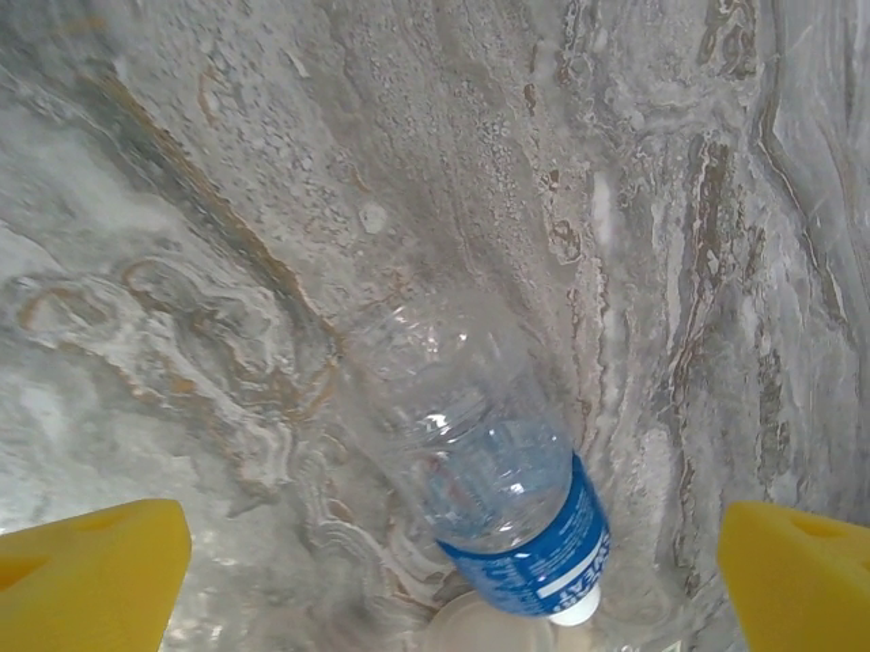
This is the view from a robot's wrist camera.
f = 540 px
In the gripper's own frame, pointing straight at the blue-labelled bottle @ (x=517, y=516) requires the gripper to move down.
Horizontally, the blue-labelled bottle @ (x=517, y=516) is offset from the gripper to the right.
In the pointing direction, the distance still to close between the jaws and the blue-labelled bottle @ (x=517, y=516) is 6.6 cm.
